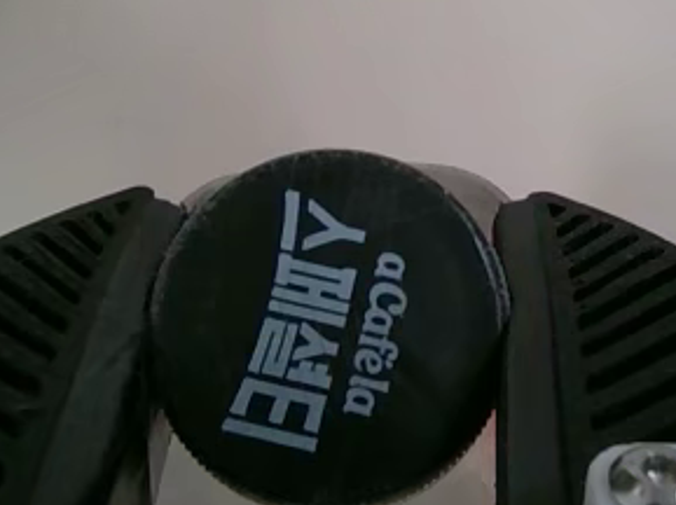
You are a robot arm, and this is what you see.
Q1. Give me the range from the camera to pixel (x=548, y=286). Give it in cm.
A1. 10.3 cm

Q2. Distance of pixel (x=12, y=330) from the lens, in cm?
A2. 9.8 cm

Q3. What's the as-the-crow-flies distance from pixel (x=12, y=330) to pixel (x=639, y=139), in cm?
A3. 27.8 cm

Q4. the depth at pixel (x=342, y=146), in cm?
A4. 33.6 cm

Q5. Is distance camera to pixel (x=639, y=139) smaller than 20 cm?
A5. Nope

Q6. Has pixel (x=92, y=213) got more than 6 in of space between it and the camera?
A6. Nope

